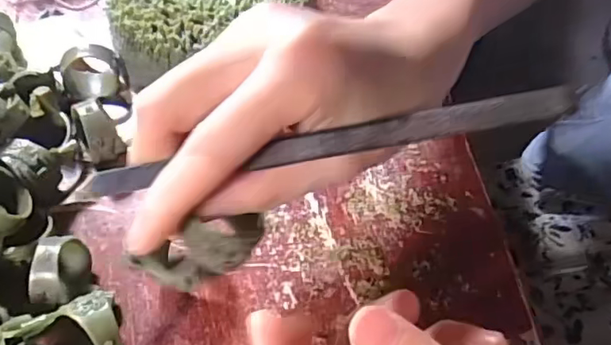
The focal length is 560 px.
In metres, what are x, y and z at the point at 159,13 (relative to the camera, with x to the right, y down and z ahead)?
(-0.067, -0.073, 0.257)

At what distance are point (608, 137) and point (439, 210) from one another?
139 millimetres

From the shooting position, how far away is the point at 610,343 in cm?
32.6

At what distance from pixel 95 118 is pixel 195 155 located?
10.3cm

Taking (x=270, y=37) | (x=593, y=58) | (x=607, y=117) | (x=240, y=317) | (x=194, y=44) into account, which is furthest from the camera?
(x=593, y=58)

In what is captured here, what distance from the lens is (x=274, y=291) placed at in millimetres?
234

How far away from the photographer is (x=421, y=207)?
10.09 inches

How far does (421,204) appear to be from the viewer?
0.844 feet

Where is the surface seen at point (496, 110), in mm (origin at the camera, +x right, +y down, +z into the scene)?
(62, -20, 181)

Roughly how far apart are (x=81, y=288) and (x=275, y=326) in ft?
0.352

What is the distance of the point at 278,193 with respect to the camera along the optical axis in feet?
0.608

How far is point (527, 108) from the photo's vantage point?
0.180 meters

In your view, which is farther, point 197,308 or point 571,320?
point 571,320

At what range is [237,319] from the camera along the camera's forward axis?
22.6cm

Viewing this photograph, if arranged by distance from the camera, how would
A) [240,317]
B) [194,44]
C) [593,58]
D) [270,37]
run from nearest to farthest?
[270,37], [240,317], [194,44], [593,58]

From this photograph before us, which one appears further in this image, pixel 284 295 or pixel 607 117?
pixel 607 117

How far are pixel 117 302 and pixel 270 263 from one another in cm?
6.5

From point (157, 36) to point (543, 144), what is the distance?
0.248 m

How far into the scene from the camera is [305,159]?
181 millimetres

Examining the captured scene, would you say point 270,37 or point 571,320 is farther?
point 571,320

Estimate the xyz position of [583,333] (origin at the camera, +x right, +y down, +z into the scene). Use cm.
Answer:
(16.6, 9.6, 33.3)

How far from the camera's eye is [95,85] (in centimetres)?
29.2

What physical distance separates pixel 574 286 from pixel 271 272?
0.702 feet
